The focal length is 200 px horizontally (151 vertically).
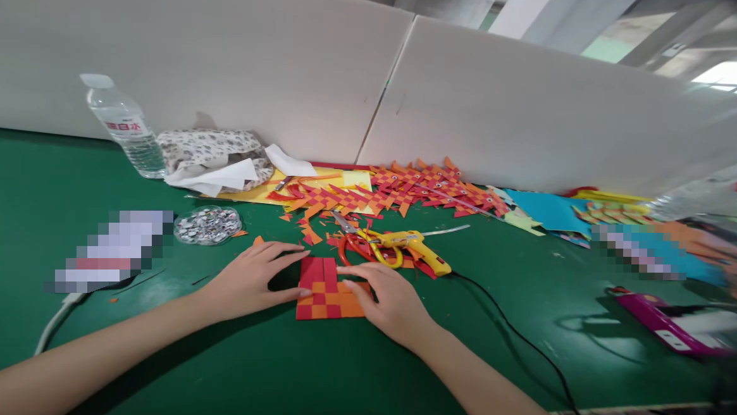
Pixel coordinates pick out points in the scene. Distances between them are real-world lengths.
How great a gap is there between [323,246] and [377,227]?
0.419 feet

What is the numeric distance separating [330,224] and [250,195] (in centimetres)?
19.6

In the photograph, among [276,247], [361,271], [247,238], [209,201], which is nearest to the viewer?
[361,271]

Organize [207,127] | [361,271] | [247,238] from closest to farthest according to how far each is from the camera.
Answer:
1. [361,271]
2. [247,238]
3. [207,127]

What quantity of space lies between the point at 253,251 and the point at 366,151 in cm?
45.0

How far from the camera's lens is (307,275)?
28.9cm

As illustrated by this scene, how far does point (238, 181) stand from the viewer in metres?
0.35

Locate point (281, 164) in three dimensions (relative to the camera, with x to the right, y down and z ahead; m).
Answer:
(-0.223, -0.149, 0.474)

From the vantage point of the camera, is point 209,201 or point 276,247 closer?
point 276,247

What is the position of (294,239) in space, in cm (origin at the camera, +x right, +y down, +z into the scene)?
(-13.1, 7.6, 33.4)

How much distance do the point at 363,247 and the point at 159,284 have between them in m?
0.30

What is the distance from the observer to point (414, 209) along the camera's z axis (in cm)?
51.2

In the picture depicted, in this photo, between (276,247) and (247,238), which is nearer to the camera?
(276,247)

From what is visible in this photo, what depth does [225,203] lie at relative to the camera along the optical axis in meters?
0.35

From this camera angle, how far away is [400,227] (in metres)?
0.45

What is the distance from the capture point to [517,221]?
605mm

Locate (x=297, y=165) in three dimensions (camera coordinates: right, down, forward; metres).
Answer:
(-0.192, -0.153, 0.505)

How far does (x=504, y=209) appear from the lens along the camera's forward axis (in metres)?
0.63

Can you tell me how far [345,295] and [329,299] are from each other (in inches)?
0.95

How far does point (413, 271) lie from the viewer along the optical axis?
361mm

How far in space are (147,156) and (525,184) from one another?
107.9cm

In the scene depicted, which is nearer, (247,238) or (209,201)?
(247,238)

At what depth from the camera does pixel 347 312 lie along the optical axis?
26.8 cm
